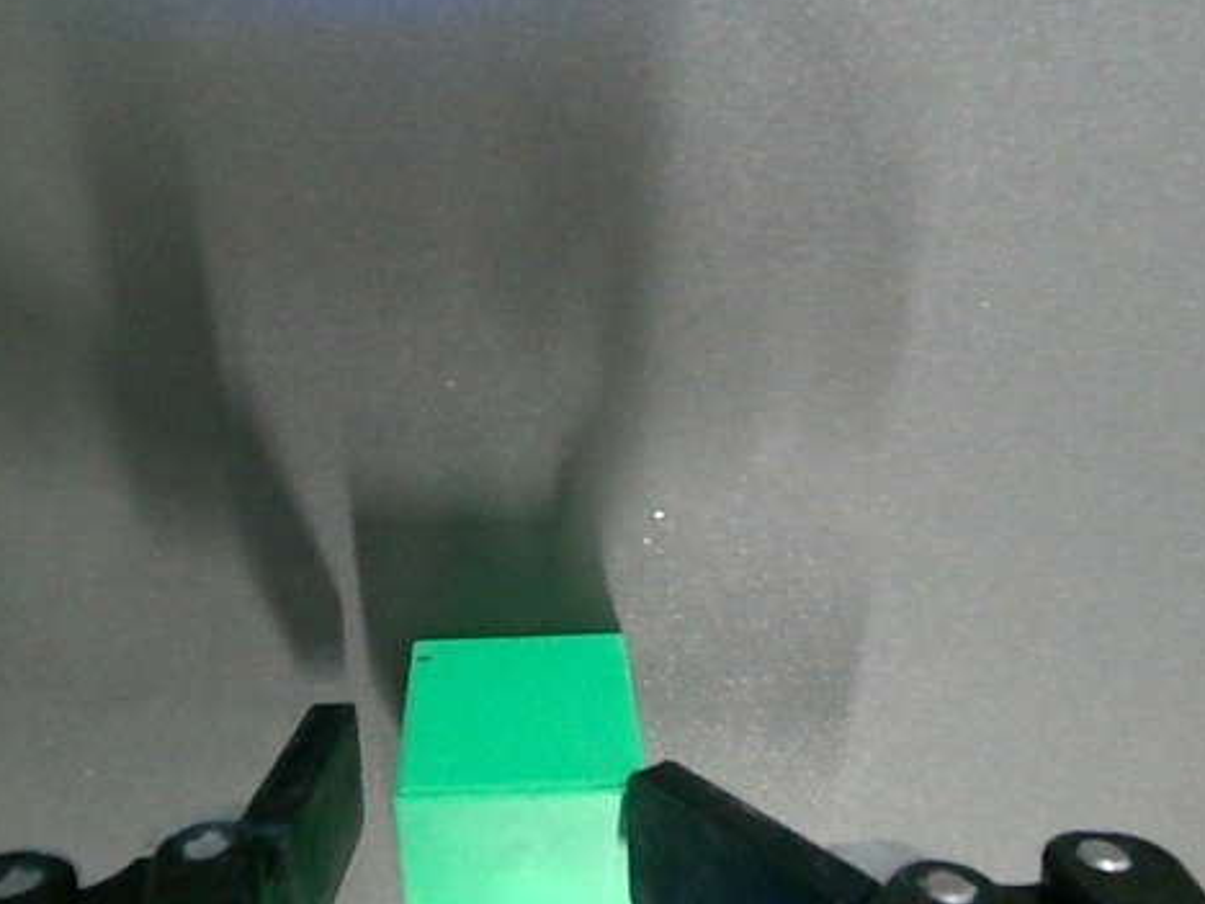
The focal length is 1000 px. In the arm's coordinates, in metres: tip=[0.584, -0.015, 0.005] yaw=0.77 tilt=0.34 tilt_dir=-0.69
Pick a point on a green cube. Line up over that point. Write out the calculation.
Green cube: pixel (518, 732)
Spot straight below the gripper: (506, 800)
Error right in the image ≈ 0.002 m
Error up in the image ≈ 0.027 m
Image right, in the arm's axes = (cos(yaw), sin(yaw)) = (cos(0.77), sin(0.77)) = (0.718, 0.696)
Image up, in the arm's axes = (-sin(yaw), cos(yaw)) = (-0.696, 0.718)
Move = error right × image right + error up × image up = 0.002 × (0.718, 0.696) + 0.027 × (-0.696, 0.718) = (-0.017, 0.021) m
Goal = tip + move = (0.584, -0.015) + (-0.017, 0.021) = (0.567, 0.006) m
Length of the move = √((-0.017)² + 0.021²) = 0.027 m
Lined up already (within 0.02 m)? 0.027 ≥ 0.02, so no
